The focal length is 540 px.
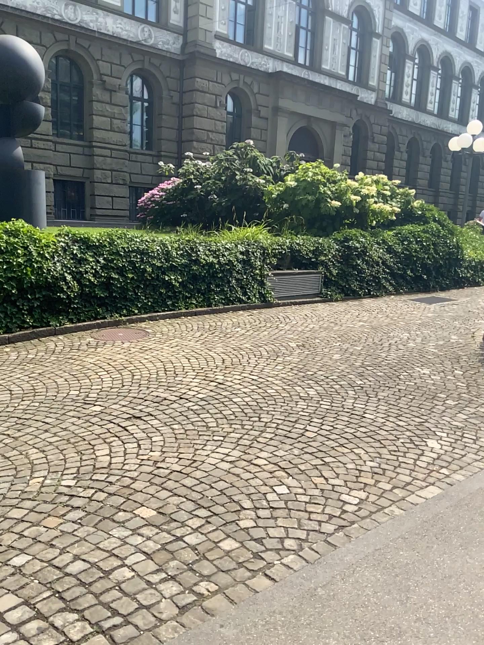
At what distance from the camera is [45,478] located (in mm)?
3174

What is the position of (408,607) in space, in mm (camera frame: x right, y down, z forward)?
(663, 1157, 2125)

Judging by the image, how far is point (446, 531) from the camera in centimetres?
274

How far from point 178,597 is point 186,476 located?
1103 mm

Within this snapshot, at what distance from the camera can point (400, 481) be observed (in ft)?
10.9

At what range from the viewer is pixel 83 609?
6.59ft

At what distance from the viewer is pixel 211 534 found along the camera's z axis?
8.47ft

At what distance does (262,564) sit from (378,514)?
0.83 metres

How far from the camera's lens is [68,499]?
9.51 feet

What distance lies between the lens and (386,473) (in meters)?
3.41

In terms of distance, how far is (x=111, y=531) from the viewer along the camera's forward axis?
2564mm

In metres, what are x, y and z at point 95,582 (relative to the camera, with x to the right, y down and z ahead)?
(-0.59, 1.08, 2.18)

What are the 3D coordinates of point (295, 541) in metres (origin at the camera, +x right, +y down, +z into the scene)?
(0.26, 1.08, 2.57)

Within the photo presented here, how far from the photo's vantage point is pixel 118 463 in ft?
11.1

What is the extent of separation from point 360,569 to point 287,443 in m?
1.47
